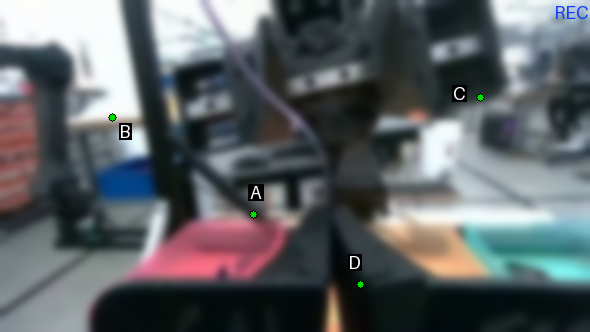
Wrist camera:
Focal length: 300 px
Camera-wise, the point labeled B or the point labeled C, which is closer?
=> The point labeled C
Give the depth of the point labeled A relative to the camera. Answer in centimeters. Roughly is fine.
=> About 55cm
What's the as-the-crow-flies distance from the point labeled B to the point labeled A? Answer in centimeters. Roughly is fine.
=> About 194cm
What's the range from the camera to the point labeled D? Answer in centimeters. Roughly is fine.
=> About 6cm
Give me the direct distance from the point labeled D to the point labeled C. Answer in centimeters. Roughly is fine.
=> About 15cm
